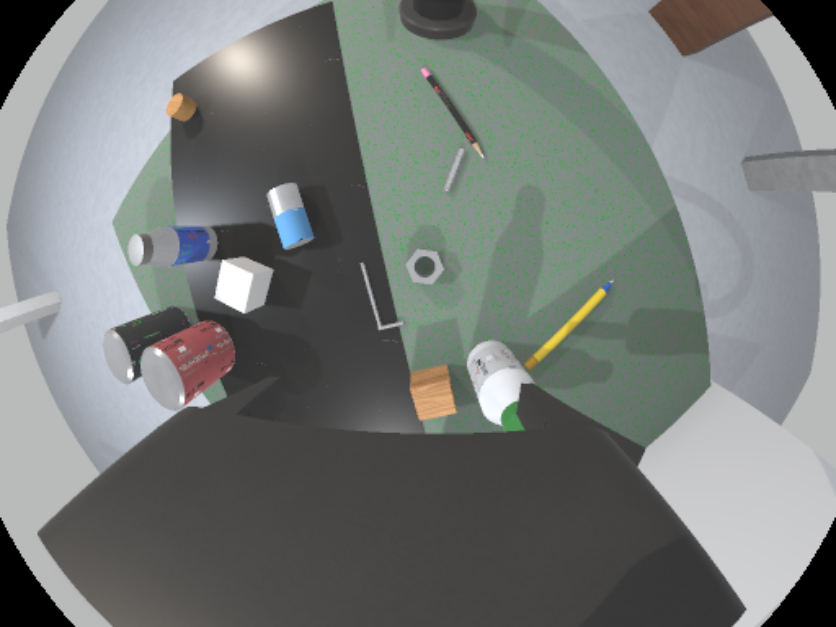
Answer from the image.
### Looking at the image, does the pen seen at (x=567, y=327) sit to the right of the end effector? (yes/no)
Yes.

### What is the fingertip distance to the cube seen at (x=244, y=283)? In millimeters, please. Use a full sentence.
The distance separating the cube seen at (x=244, y=283) from the fingertips is 222 mm.

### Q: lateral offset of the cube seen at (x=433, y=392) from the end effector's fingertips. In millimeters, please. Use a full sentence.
Compared with the fingertips, the cube seen at (x=433, y=392) sits off to the side by 21 mm to the right.

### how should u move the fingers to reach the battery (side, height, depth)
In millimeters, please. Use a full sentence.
The arm brings its fingertips to the battery by translating the gripper 116 mm to the left, 98 mm up and 152 mm forward.

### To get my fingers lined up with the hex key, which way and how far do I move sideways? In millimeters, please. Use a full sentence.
The sideways correction needed to align the end effector with the hex key is 41 mm to the left.

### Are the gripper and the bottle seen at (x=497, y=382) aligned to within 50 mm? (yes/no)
No.

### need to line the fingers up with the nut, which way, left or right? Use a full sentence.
With the gripper as reference, the nut sits to the right.

